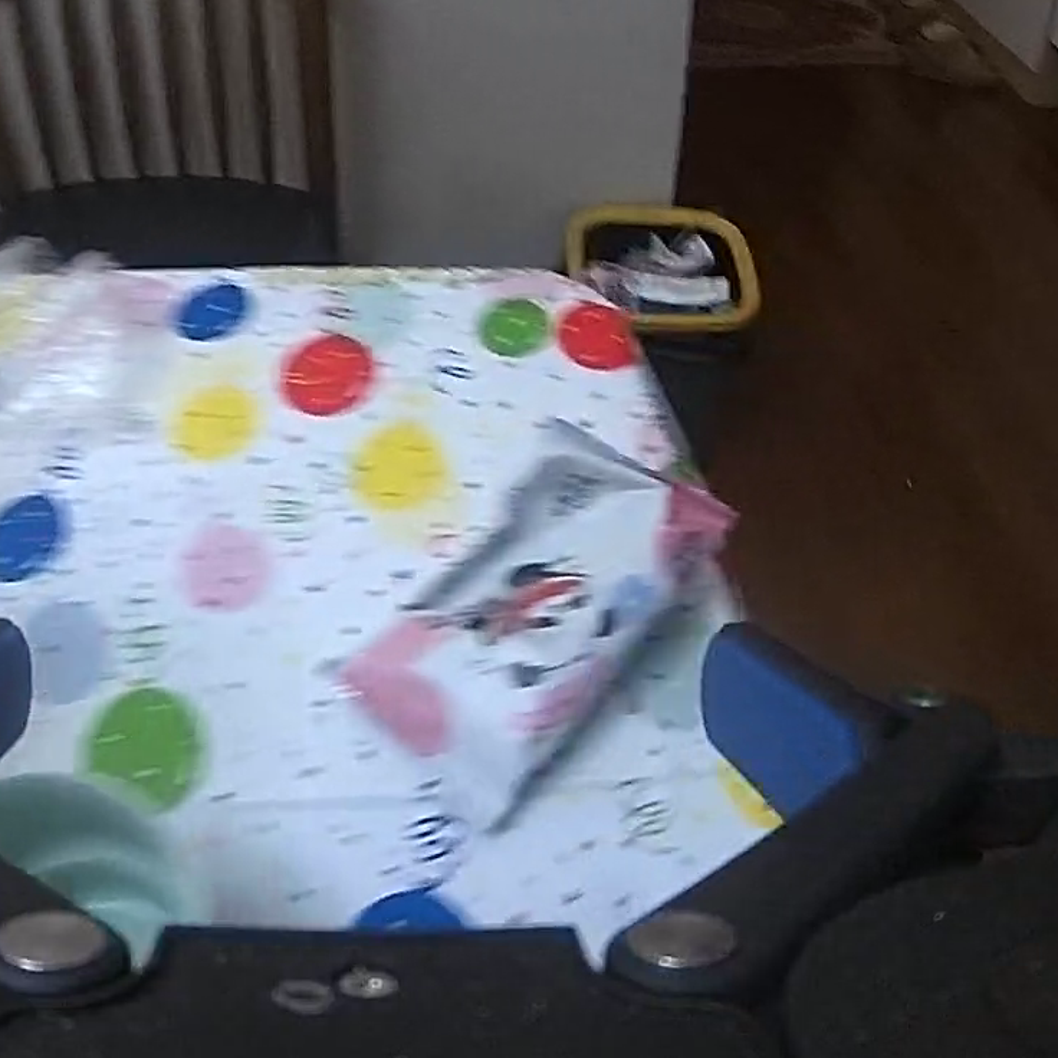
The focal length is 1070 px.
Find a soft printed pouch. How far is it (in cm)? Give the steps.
Pixel: (539, 626)
Opposite edges: (414, 760), (657, 475)
Span in pixels = sqrt((657 - 414)^2 + (760 - 475)^2) = 375 px
Real span: about 12.4 cm
Distance = focal length * real span / span in pixels = 1070 * 12.4 / 375 = 35.4 cm
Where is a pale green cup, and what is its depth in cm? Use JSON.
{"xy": [79, 848], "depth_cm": 26.8}
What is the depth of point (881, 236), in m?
1.72
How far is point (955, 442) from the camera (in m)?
1.37
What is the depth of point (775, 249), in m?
1.71
